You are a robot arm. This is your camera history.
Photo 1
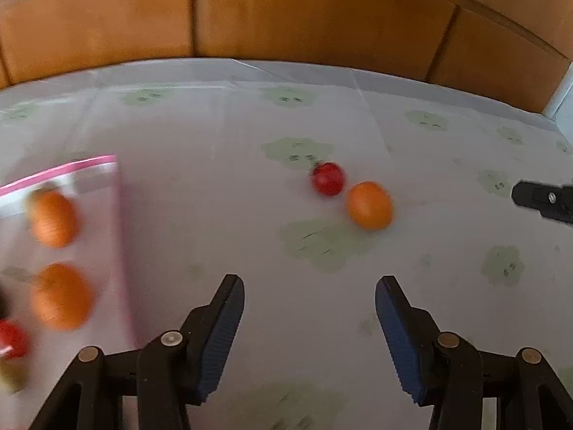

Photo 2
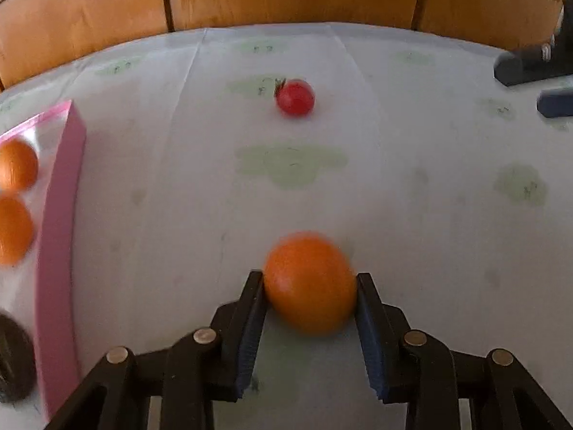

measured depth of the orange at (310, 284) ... 9.8 centimetres
